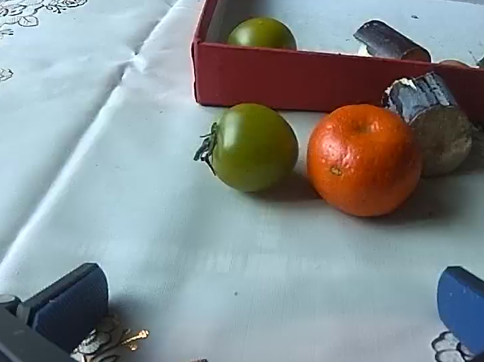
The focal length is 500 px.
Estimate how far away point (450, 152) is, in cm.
20.9
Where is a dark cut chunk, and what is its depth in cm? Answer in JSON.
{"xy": [431, 120], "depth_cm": 20.4}
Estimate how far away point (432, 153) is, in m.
0.209
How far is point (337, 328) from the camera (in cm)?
14.9
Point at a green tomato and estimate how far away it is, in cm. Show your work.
Position in the image: (255, 147)
Endpoints: (216, 120), (286, 176)
Apparent size = √((286 - 216)² + (176 - 120)²) = 90 px
Physical size ≈ 3.4 cm
Depth = focal length × physical size / apparent size = 500 × 3.4 / 90 = 18.9 cm
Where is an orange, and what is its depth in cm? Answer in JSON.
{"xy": [364, 159], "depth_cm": 17.7}
